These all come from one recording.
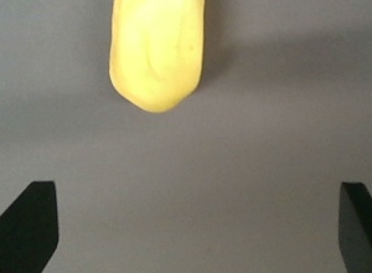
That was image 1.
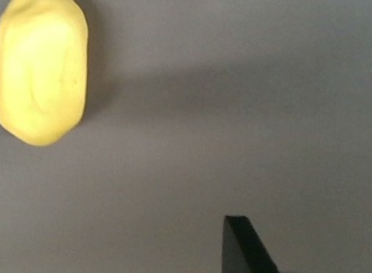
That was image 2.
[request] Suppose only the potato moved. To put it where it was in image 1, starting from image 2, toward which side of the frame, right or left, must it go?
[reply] right
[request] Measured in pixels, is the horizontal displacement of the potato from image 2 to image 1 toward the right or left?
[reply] right
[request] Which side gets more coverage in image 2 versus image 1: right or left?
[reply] right
